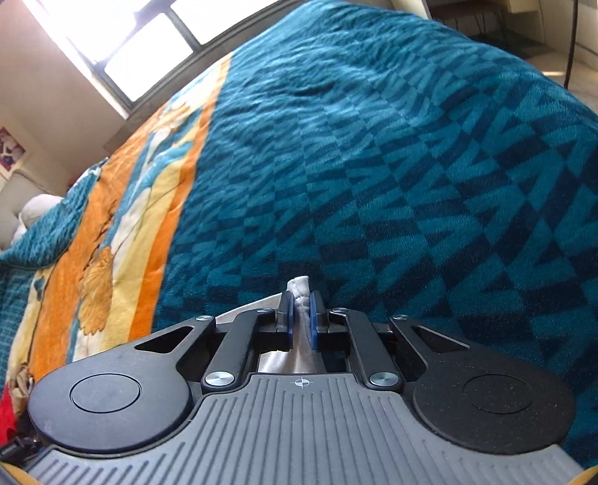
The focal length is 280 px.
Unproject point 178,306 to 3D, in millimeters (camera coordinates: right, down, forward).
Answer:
(-110, 61, 218)

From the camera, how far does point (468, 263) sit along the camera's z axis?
117 millimetres

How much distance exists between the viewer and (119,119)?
1.496 meters

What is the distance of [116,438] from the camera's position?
1.23 inches

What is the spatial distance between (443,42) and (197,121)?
509 millimetres

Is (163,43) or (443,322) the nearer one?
(443,322)

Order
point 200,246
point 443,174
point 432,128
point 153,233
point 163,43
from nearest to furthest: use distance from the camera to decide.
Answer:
1. point 443,174
2. point 432,128
3. point 200,246
4. point 153,233
5. point 163,43

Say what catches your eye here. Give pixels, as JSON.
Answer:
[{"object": "white garment", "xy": [299, 290]}]

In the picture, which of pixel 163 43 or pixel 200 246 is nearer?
pixel 200 246

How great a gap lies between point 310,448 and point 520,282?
113mm

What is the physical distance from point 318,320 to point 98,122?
217.0 cm

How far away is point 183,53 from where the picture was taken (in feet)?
4.558

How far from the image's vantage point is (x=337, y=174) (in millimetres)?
209

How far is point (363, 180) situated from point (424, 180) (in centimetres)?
4.5

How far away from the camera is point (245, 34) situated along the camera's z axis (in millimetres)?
1274

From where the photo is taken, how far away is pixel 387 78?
25.7 cm

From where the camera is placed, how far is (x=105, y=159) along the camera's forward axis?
115.2 cm

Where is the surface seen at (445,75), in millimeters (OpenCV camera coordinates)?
(117, -133, 183)
